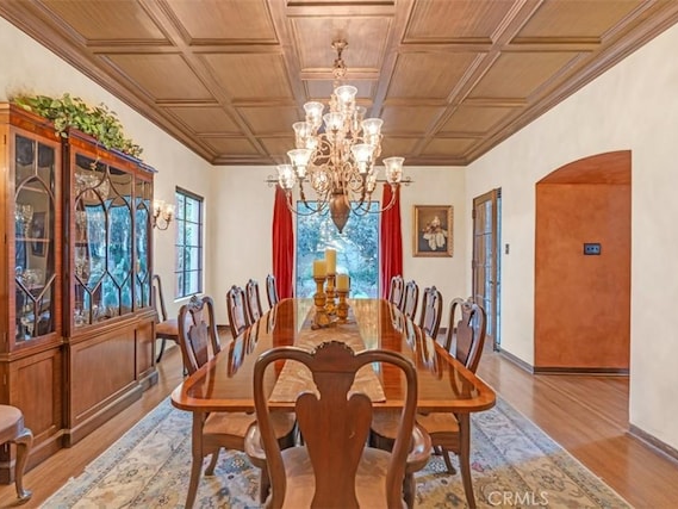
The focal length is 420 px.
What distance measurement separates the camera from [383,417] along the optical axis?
2.04 m

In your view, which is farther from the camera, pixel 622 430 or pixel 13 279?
pixel 622 430

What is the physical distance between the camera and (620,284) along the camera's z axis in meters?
4.43

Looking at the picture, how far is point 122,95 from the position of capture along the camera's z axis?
12.3ft

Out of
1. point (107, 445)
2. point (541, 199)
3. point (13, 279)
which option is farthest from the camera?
point (541, 199)

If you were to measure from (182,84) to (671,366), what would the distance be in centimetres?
414

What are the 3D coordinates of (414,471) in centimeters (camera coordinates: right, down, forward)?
(28, 82, 159)

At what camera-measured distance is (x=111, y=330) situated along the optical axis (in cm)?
309

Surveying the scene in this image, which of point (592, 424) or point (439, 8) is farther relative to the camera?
point (592, 424)

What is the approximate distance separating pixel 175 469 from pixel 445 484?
1.51 meters

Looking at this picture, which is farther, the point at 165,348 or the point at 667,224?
the point at 165,348

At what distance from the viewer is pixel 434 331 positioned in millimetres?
2688

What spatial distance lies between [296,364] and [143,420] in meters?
1.86

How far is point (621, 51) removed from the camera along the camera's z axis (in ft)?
9.87

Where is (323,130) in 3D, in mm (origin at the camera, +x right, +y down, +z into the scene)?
(-180, -1411, 4790)

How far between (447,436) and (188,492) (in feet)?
3.99

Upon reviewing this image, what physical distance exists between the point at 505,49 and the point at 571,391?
2.99m

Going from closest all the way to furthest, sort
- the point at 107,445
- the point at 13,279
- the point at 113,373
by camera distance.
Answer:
the point at 13,279 < the point at 107,445 < the point at 113,373

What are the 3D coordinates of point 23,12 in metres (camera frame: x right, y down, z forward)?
(-1.89, -1.44, 2.47)

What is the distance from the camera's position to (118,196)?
3.24 m

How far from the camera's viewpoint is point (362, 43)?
2.96 meters

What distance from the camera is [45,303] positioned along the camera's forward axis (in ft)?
8.17

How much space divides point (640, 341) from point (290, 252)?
180 inches
